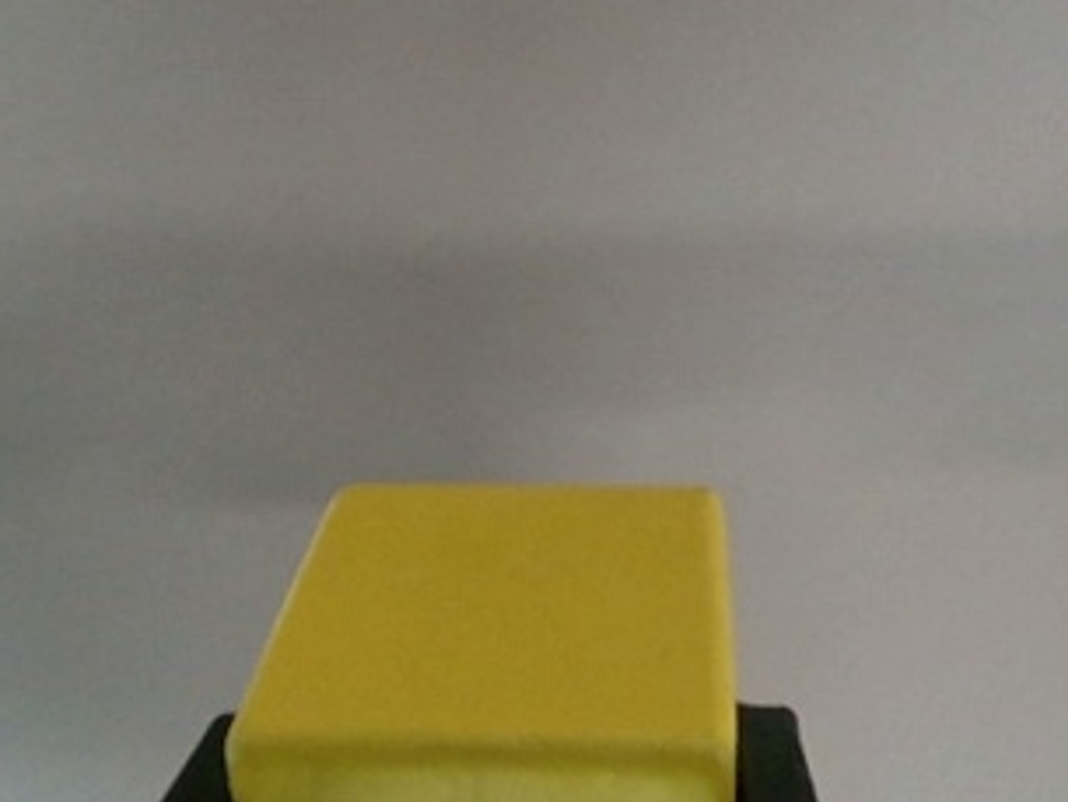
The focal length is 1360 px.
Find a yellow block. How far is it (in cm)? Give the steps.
Location: (484, 737)
Endpoints: (236, 796), (733, 796)
Apparent span = 733 - 236 = 497 px
True span ≈ 4.7 cm
Distance from the camera = focal length · true span / apparent span = 1360 · 4.7 / 497 = 12.9 cm
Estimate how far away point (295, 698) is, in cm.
13.2
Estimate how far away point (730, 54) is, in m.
0.237
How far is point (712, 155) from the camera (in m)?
0.245
